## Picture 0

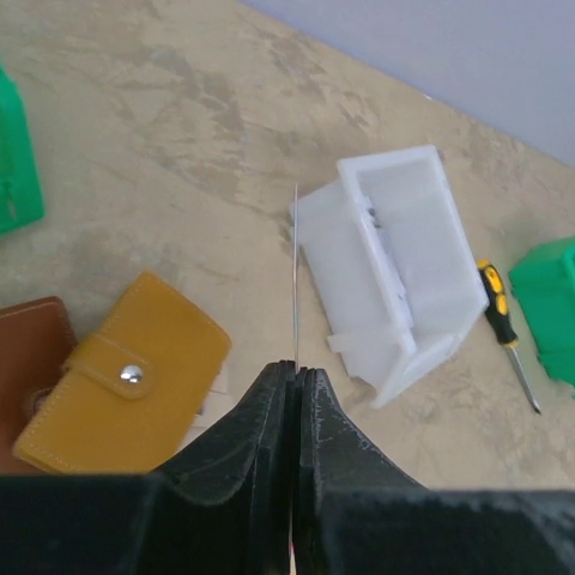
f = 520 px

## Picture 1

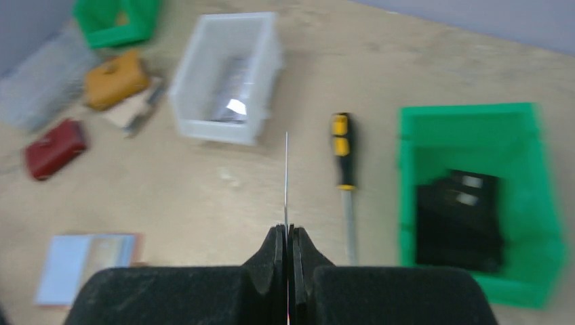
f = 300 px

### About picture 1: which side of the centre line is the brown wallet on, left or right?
left

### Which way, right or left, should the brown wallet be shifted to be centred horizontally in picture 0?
right

